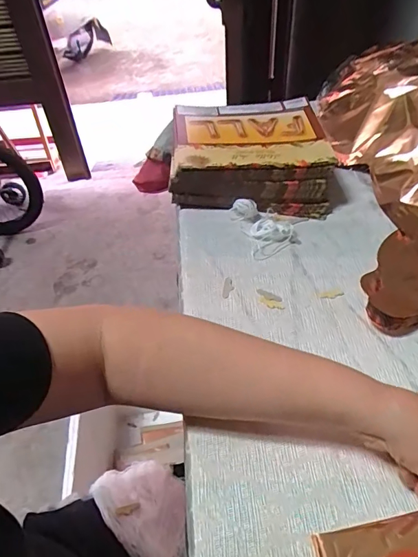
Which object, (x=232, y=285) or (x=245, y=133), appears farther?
(x=245, y=133)

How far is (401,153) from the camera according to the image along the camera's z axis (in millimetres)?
567

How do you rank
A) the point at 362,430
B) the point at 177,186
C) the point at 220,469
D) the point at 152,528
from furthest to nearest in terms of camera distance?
the point at 177,186, the point at 152,528, the point at 220,469, the point at 362,430

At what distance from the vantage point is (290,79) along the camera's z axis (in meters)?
1.709

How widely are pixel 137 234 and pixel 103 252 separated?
0.503 feet

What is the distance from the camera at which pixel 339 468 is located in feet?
1.106

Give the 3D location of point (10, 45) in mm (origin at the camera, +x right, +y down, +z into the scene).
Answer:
(-757, -891, 1606)

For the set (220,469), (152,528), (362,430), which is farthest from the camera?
(152,528)

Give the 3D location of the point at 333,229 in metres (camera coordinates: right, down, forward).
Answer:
(0.158, -0.062, 0.534)

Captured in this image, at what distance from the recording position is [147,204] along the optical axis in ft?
5.937

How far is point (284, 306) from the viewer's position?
45.1cm

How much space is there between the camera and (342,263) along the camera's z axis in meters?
0.495

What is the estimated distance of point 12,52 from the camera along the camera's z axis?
1.630 meters

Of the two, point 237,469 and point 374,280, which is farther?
point 374,280

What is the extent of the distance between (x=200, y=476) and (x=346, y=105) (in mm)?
567

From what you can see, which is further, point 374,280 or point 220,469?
point 374,280

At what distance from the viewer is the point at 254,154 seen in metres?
0.524

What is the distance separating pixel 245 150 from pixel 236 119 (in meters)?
0.077

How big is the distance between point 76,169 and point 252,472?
6.564 feet

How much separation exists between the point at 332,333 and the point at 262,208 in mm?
194

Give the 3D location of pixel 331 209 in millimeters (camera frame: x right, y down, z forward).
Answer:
(161, -91, 553)

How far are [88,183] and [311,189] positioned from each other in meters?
1.669

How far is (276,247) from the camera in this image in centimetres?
51.0
